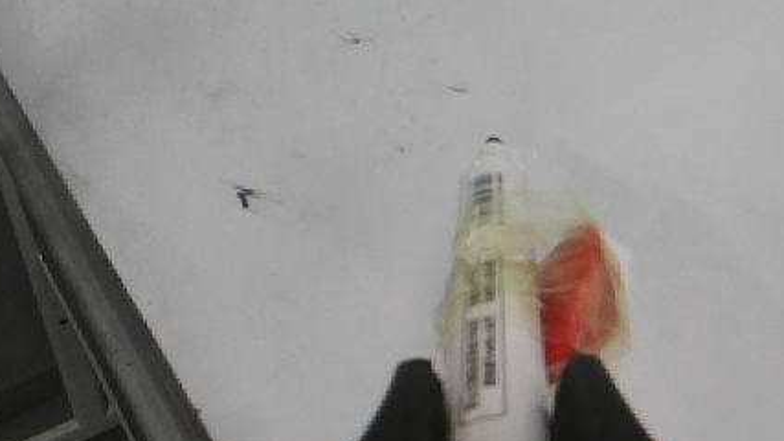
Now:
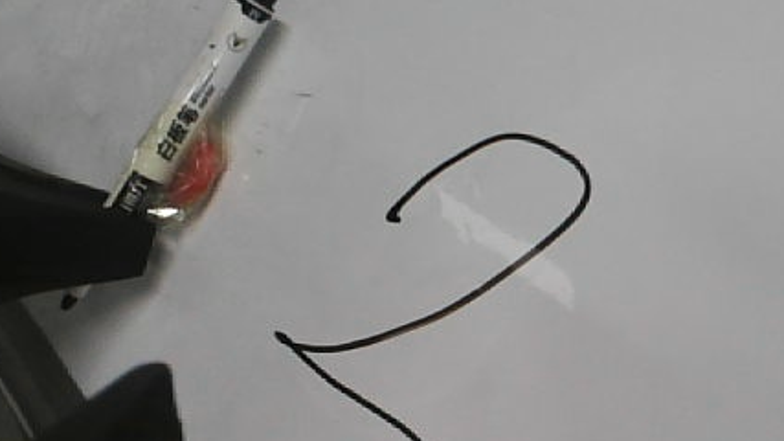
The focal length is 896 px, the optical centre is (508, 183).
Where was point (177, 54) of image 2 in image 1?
[310, 28]
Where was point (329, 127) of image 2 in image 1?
[493, 129]
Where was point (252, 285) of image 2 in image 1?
[395, 305]
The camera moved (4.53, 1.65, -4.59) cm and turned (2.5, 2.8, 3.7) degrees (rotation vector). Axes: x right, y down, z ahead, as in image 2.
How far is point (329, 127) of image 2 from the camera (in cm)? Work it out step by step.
Match in image 1: (493, 129)
Lens distortion: small
Corrected for the turn = (493, 129) rotated by (-2.5, -2.8, -3.7) degrees = (447, 171)
Parallax in x = 447 - 329 = 118 px
Pixels from centre = 447 - 508 = -61 px
Depth = (focal length · move right - pixels from centre · move ahead) / parallax = (896 · 4.53 - (-61) · (-4.59)) / 118 = (4058.88 - 279.99) / 118 = 3778.89 / 118 = 32.0 cm
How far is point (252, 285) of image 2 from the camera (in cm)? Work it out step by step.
Match in image 1: (395, 305)
Lens distortion: small
Corrected for the turn = (395, 305) rotated by (-2.5, -2.8, -3.7) degrees = (359, 355)
Parallax in x = 359 - 252 = 107 px
Pixels from centre = 359 - 508 = -149 px
Depth = (focal length · move right - pixels from centre · move ahead) / parallax = (896 · 4.53 - (-149) · (-4.59)) / 107 = (4058.88 - 683.91) / 107 = 3374.97 / 107 = 31.5 cm
